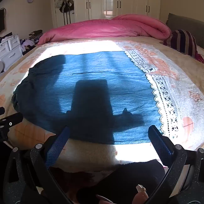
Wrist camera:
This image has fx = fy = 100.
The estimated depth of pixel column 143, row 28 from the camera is 32.6 inches.
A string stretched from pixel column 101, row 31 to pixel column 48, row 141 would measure 36.5 inches.
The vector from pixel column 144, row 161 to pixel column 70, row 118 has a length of 6.4 inches.
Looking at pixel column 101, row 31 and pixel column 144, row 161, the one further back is pixel column 101, row 31.
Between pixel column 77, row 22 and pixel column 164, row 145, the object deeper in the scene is pixel column 77, row 22.
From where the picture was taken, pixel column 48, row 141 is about 2.9 inches away.
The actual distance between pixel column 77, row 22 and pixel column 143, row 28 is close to 81.0 inches.
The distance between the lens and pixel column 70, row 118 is 7.4 inches.
